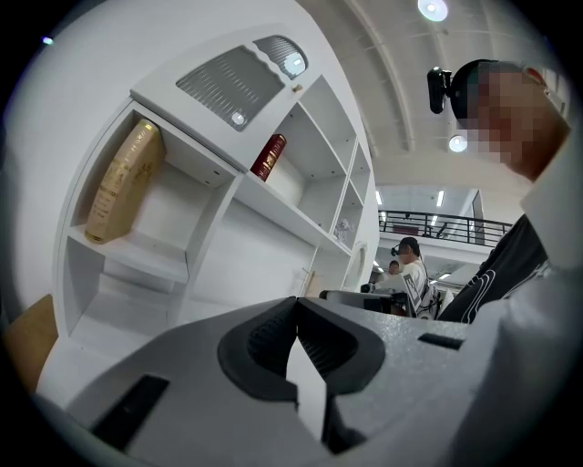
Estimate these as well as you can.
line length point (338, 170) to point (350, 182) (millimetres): 99
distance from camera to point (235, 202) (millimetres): 508
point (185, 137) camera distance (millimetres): 185
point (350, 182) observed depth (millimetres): 641
